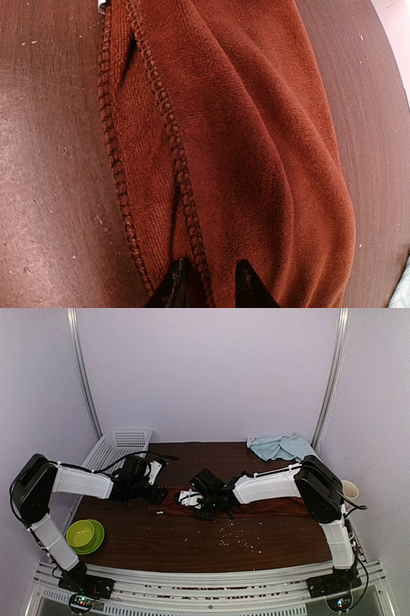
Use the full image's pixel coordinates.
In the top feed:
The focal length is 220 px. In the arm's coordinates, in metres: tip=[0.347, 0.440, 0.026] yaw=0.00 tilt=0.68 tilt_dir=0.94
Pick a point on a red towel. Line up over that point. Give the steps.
Red towel: at (256, 160)
Spot straight below the gripper: (210, 267)
Error right in the picture ≈ 0.022 m
Error up in the picture ≈ 0.051 m
Picture right, in the arm's axes = (cos(yaw), sin(yaw)) = (cos(0.00), sin(0.00)) = (1.000, 0.000)
Picture up, in the arm's axes = (-sin(yaw), cos(yaw)) = (0.000, 1.000)
Move = error right × picture right + error up × picture up = 0.022 × (1.000, 0.000) + 0.051 × (0.000, 1.000) = (0.022, 0.051) m
Target = tip + move = (0.347, 0.440) + (0.022, 0.051) = (0.369, 0.491) m
Length of the move = √(0.022² + 0.051²) = 0.056 m
Lined up already (within 0.02 m)? 0.056 ≥ 0.02, so no
